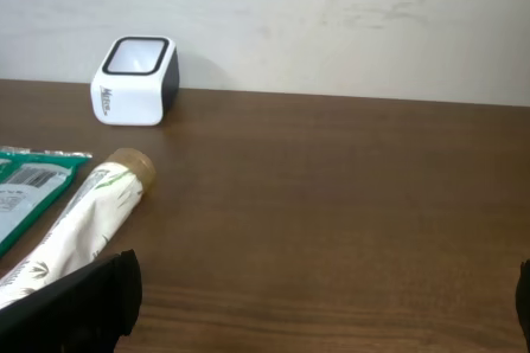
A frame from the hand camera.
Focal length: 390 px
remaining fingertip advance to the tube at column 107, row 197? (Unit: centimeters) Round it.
Around 20 cm forward.
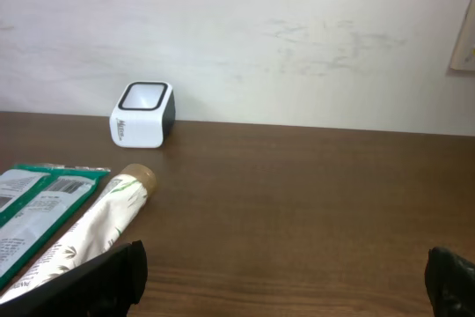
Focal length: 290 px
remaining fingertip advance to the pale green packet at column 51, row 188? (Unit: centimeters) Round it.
Around 25 cm forward.
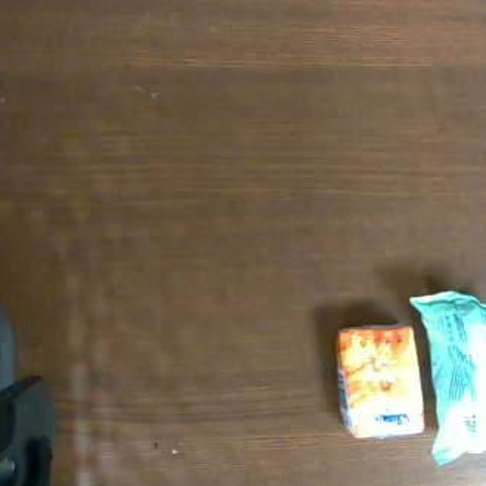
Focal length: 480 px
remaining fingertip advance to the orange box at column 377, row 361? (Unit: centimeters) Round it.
Around 19 cm forward.
